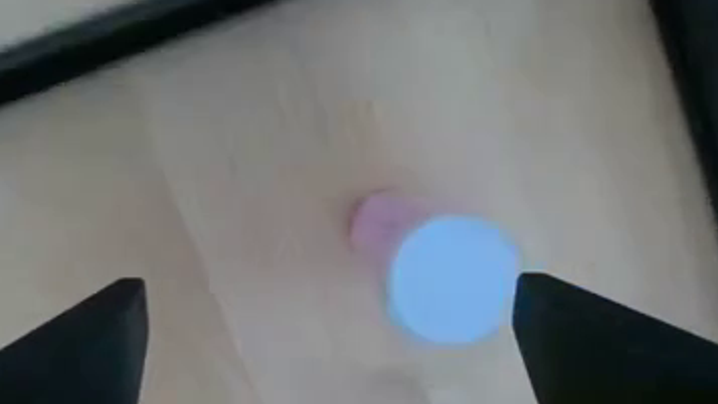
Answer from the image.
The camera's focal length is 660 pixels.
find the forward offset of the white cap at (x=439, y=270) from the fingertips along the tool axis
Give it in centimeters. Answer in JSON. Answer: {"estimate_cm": 2.1}
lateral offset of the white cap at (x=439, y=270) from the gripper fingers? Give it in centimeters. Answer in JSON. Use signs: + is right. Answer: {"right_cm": 2.2}
